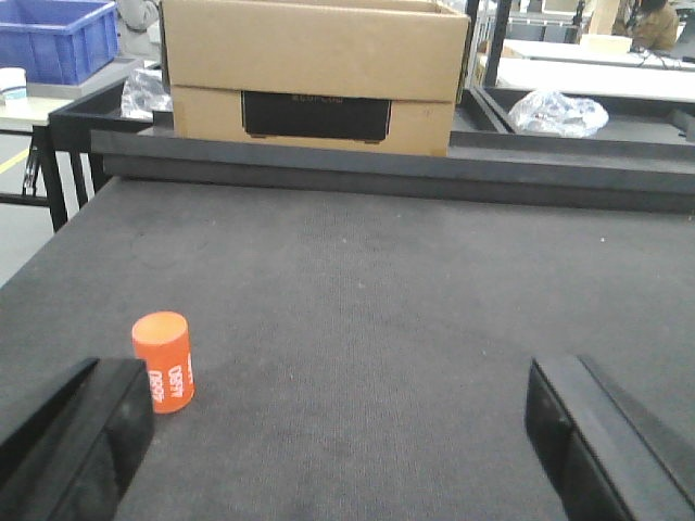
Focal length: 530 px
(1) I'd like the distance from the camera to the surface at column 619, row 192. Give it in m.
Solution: 0.927 meters.
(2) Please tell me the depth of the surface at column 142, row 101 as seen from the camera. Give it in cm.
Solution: Around 141.7 centimeters.
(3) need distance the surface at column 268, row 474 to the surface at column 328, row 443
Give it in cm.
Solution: 5.8 centimeters or so.
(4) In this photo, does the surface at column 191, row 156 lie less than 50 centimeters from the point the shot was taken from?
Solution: no
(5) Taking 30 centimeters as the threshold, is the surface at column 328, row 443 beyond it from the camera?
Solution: yes
